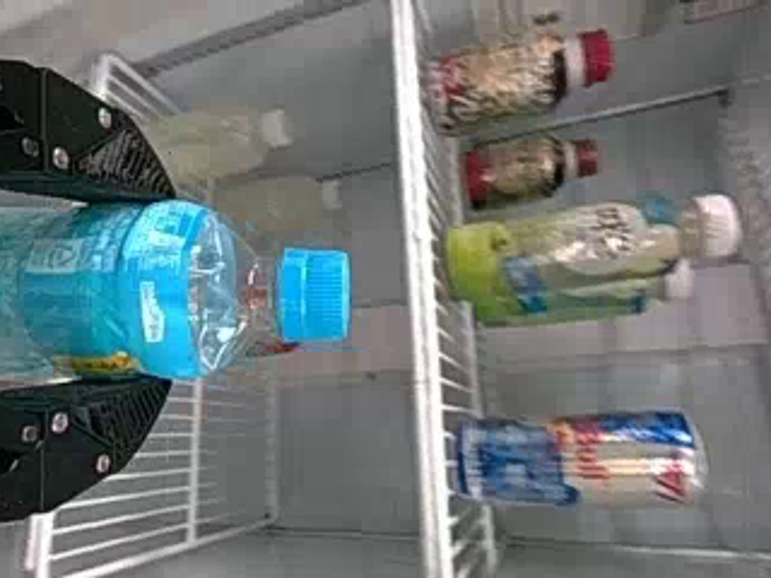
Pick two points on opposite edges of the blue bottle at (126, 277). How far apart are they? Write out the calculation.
Physical span ≈ 5.2 cm
Opposite edges: (125, 206), (128, 372)
Span in pixels = √((128 - 125)² + (372 - 206)²) = 166 px
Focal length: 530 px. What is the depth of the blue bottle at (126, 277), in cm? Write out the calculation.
Distance from the camera = focal length × physical span / span in pixels = 530 × 5.2 / 166 = 16.6 cm
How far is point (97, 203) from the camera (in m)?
0.172
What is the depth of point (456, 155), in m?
0.514
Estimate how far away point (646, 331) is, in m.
0.552
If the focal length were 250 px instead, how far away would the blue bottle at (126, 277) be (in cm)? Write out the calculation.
Distance from the camera = focal length × physical span / span in pixels = 250 × 5.2 / 166 = 7.8 cm
